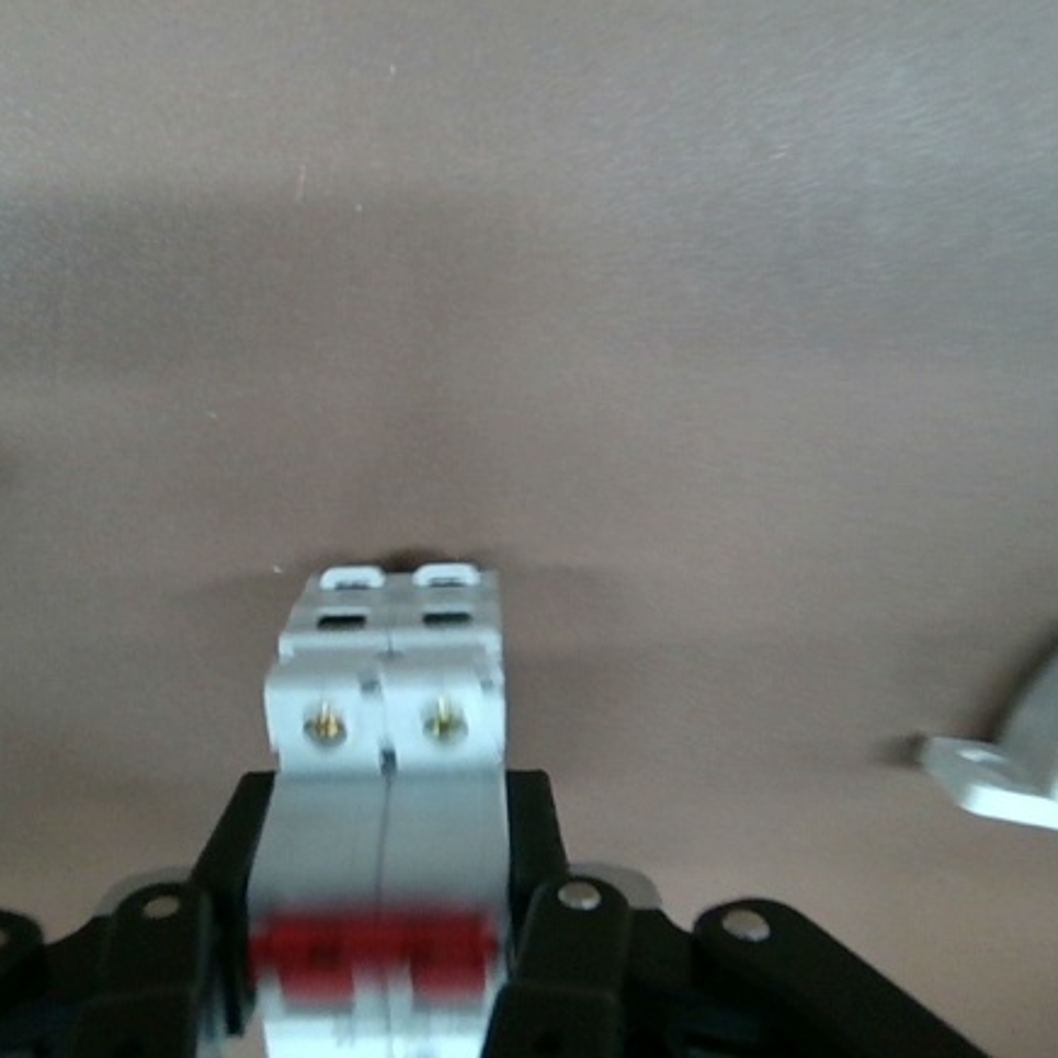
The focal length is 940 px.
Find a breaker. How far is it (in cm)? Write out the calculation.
Position in the image: (391, 804)
Edge pixels: (268, 810), (505, 810)
Span in pixels = 505 - 268 = 237 px
True span ≈ 3.4 cm
Depth = focal length · true span / span in pixels = 940 · 3.4 / 237 = 13.5 cm
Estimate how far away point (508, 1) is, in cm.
15.6
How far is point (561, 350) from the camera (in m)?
0.172
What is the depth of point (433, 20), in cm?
15.7
